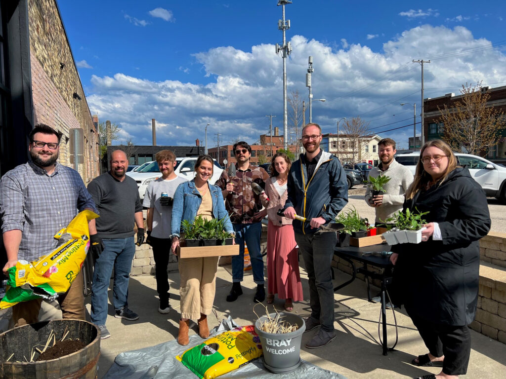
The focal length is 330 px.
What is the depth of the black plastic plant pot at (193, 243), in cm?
323.4
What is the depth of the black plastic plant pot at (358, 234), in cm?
365.1
